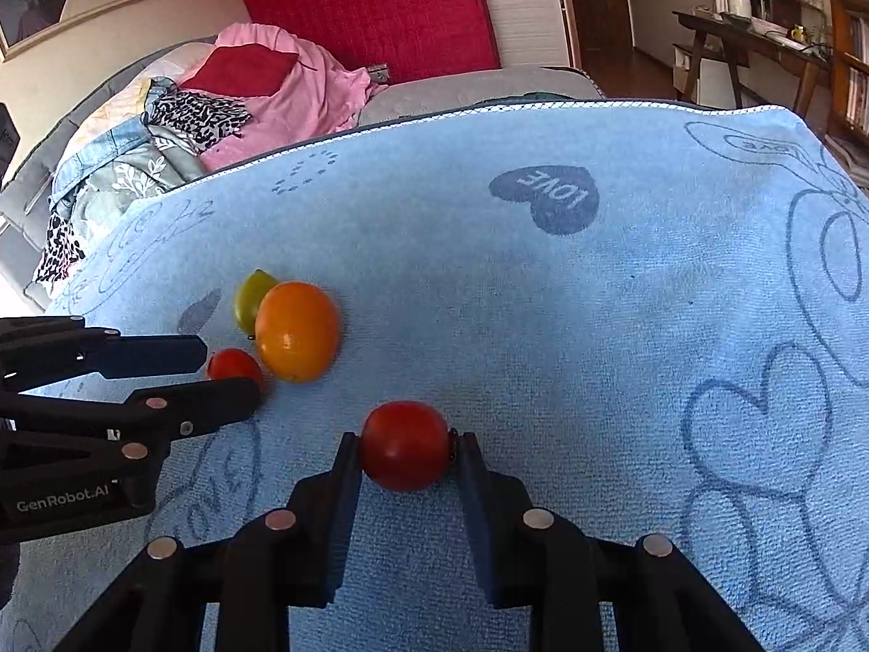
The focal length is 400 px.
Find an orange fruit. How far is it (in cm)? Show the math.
Location: (297, 320)
Edges: (297, 282), (297, 382)
Span in the image = 382 - 282 = 100 px
Physical span: about 4.0 cm
Depth = focal length * physical span / span in the image = 400 * 4.0 / 100 = 16.0 cm
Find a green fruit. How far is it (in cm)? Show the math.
Location: (246, 305)
Edges: (239, 327), (265, 271)
Span in the image = sqrt((265 - 239)^2 + (327 - 271)^2) = 62 px
Physical span: about 2.9 cm
Depth = focal length * physical span / span in the image = 400 * 2.9 / 62 = 18.7 cm
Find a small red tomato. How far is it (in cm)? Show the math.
Location: (404, 440)
Edges: (404, 400), (404, 491)
Span in the image = 491 - 400 = 91 px
Physical span: about 2.7 cm
Depth = focal length * physical span / span in the image = 400 * 2.7 / 91 = 11.9 cm
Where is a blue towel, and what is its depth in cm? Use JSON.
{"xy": [669, 320], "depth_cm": 13.0}
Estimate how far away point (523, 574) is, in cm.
6.6
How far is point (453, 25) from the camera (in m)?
2.04
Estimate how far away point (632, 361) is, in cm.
12.7
